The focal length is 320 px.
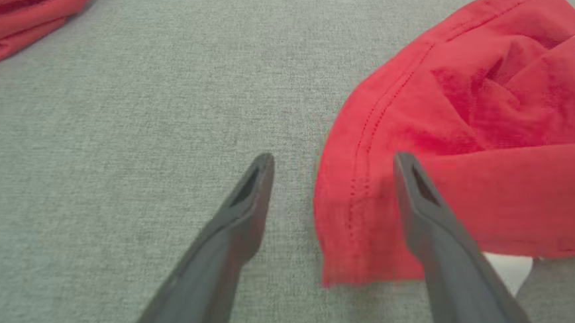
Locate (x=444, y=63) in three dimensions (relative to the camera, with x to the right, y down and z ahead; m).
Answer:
(0.085, -0.053, 0.161)

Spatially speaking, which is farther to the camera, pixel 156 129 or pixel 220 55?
pixel 220 55

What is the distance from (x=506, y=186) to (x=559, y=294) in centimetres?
5.8

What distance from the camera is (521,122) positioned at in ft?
0.519

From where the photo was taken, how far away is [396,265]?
4.84 inches

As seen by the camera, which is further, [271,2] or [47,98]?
[271,2]

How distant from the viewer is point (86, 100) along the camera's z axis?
7.60 inches

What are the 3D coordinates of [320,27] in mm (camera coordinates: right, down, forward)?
(24, -99, 232)

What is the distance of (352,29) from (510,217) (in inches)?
6.67

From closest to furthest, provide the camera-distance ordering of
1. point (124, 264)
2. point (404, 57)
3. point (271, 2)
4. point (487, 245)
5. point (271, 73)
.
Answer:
1. point (487, 245)
2. point (124, 264)
3. point (404, 57)
4. point (271, 73)
5. point (271, 2)

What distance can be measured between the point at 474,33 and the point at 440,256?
0.179 metres

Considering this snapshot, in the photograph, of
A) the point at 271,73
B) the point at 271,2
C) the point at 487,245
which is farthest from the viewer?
the point at 271,2

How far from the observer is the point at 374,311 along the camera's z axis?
0.125 meters

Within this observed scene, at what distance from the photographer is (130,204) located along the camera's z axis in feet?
0.507

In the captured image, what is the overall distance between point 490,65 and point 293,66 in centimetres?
11.8

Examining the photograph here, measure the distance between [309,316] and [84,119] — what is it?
15.6 centimetres

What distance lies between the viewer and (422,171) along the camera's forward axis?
0.307 feet

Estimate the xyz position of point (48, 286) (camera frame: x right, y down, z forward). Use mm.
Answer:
(-95, 50, 137)

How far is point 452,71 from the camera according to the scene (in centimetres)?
15.9

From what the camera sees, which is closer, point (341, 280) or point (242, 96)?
point (341, 280)

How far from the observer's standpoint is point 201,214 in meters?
0.150

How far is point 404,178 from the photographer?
93 mm

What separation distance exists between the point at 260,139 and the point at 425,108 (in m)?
0.085
